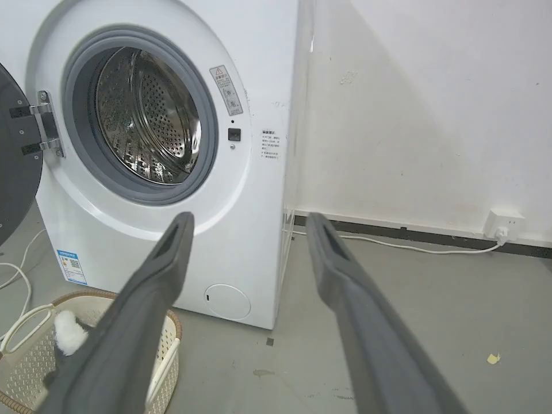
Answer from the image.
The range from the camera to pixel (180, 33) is 0.431 m.
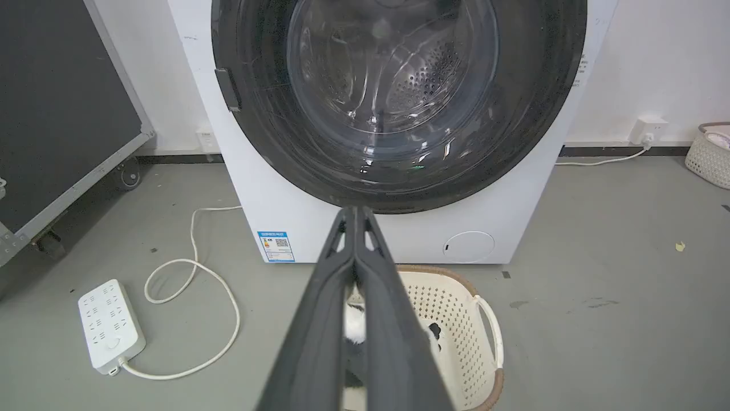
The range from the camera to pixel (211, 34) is 0.362 m.
